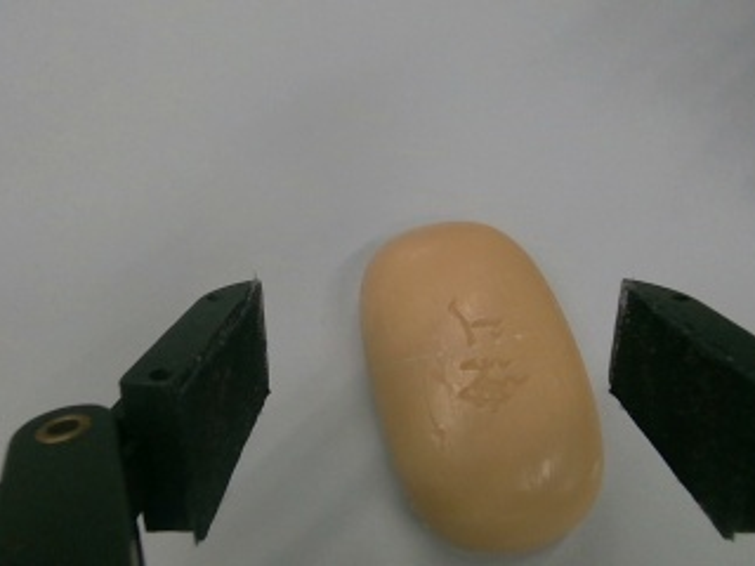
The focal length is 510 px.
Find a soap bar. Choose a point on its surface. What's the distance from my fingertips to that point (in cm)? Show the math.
Where the fingertips would meet: at (431, 312), depth: about 11.2 cm
Soap bar: at (480, 383), depth: about 12.7 cm
Ahead = object depth - fingertip depth = 12.7 - 11.2 = 1.5 cm
Right of the fingertips: about 1.4 cm
Down from the fingertips: about 1.9 cm
Total distance = sqrt(ahead^2 + right^2 + down^2) = sqrt(1.5^2 + 1.4^2 + 1.9^2) = 2.8 cm
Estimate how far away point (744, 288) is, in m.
0.17
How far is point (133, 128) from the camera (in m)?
0.19
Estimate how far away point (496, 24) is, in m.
0.22
